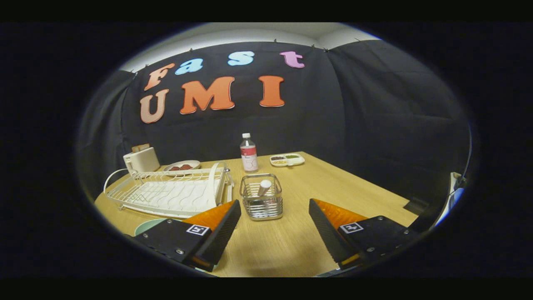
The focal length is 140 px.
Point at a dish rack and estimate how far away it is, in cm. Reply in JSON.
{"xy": [176, 194], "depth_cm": 34.4}
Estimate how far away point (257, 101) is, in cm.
73.0
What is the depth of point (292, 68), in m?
0.69
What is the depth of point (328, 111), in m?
0.79
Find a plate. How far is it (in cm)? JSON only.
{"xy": [287, 159], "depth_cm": 63.0}
